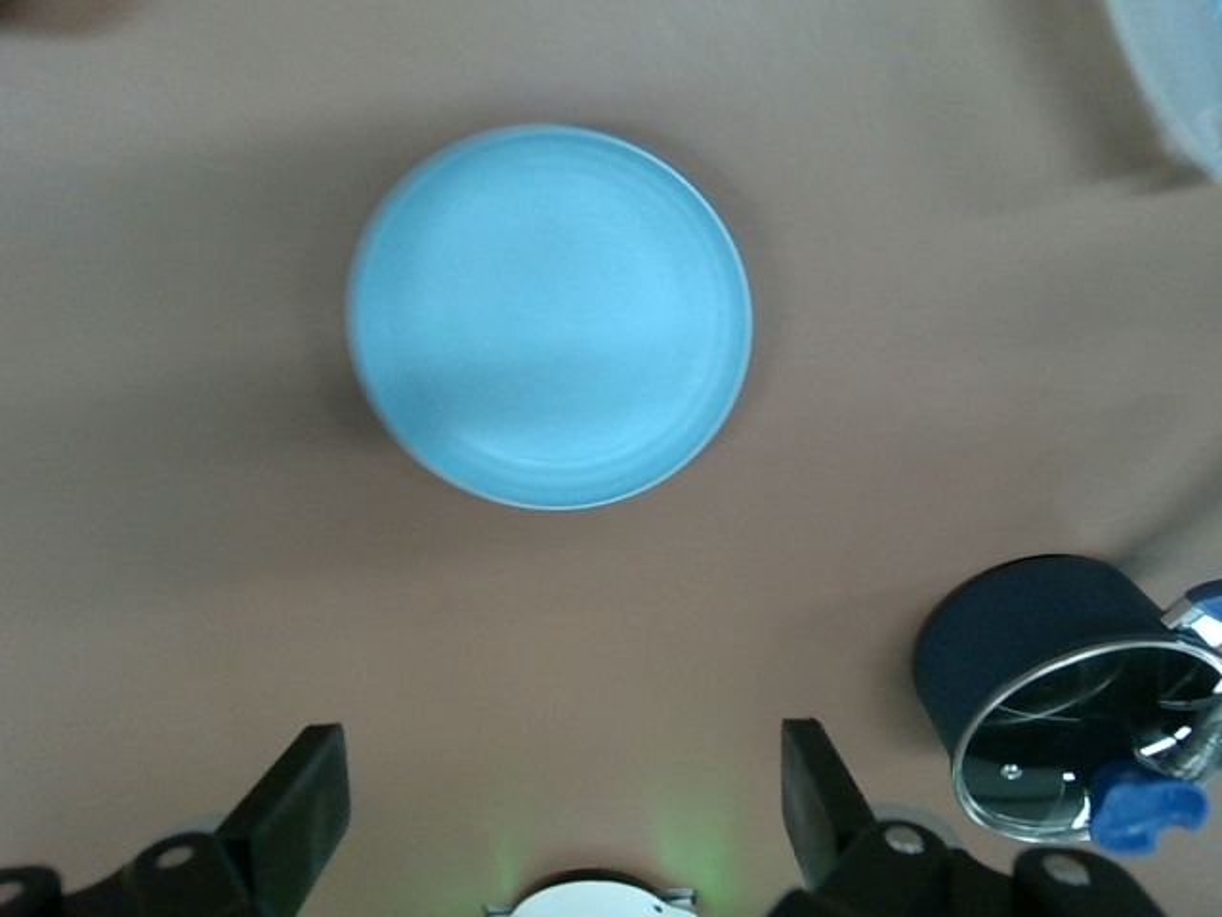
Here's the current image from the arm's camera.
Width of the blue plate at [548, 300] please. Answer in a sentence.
The physical width of the blue plate at [548, 300] comes out to 210 millimetres.
